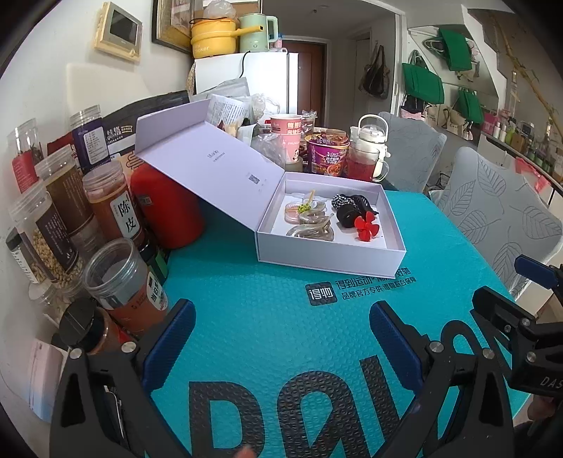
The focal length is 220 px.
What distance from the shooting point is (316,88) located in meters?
3.173

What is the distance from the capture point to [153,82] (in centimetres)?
50.3

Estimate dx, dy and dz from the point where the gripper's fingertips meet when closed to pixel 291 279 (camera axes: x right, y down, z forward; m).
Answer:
(0.016, 0.025, 0.179)

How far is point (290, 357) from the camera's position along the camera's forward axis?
0.719 ft

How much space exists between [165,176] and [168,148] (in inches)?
2.13

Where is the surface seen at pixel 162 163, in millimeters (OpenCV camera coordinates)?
(-173, -109, 270)

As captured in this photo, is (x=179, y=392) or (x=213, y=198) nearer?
(x=179, y=392)

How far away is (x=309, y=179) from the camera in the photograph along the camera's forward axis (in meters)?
0.464

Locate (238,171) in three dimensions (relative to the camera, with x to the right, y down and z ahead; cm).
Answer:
(-7.3, -11.6, 35.9)

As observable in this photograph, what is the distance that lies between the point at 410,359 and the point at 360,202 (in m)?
0.375

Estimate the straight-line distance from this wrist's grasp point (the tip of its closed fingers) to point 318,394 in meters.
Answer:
0.146

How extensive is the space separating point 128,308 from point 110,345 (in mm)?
50

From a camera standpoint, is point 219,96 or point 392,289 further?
point 219,96

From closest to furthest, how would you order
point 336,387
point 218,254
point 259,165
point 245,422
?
point 245,422
point 336,387
point 218,254
point 259,165

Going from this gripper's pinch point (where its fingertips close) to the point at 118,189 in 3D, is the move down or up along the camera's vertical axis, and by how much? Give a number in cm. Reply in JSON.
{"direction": "up", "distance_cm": 9.3}

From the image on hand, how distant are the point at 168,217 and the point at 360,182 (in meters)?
0.390

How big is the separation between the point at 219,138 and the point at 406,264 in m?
0.426

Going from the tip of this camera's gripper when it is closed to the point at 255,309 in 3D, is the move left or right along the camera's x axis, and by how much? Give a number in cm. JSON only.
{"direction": "left", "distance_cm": 3.2}

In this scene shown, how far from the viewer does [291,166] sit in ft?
1.850

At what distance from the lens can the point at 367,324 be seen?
0.248 m

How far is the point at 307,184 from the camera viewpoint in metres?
0.469

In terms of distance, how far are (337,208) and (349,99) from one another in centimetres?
309.5

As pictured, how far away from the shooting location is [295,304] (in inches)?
10.87

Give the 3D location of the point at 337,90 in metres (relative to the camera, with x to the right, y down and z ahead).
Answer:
(0.932, -2.388, 2.821)

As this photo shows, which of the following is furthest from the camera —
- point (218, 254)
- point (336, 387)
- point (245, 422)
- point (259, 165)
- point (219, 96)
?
point (219, 96)

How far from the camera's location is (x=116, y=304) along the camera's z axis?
17.4cm
